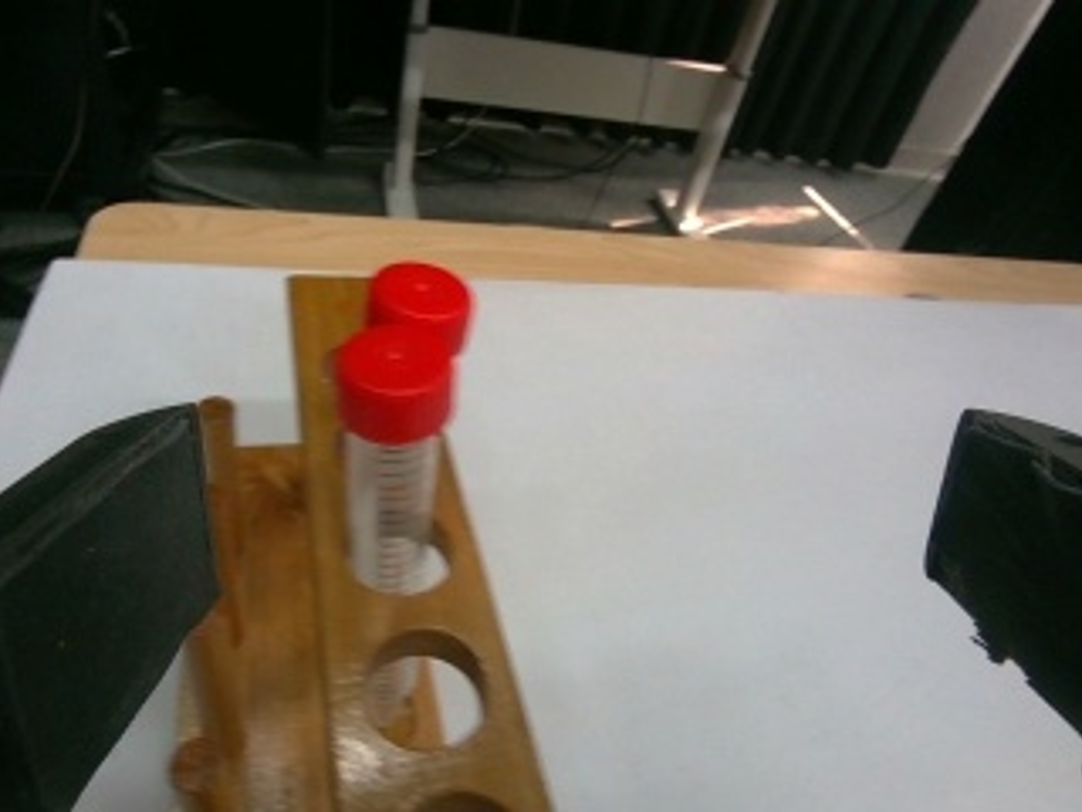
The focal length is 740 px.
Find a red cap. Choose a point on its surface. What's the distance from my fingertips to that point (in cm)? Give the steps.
Where the fingertips would meet: pixel (563, 456), depth ≈ 11.4 cm
Red cap: pixel (393, 360), depth ≈ 12.4 cm
Ahead = object depth - fingertip depth = 12.4 - 11.4 = 1.0 cm
Right of the fingertips ≈ -2.8 cm
Down from the fingertips ≈ -1.5 cm
Straight-line distance = √(ahead² + right² + down²) = √(1.0² + (-2.8)² + (-1.5)²) = 3.3 cm
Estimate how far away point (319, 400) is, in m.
0.182
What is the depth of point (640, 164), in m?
2.176
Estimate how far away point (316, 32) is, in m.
1.412
